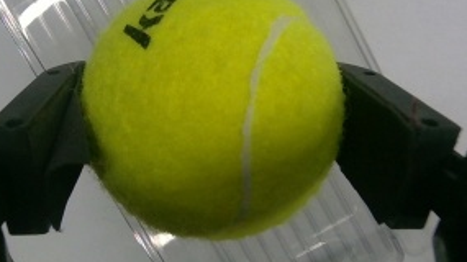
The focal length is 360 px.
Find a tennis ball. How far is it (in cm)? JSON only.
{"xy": [212, 92], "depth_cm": 6.5}
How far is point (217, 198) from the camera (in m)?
0.07
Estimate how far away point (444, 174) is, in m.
0.07
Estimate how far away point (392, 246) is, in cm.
20.4
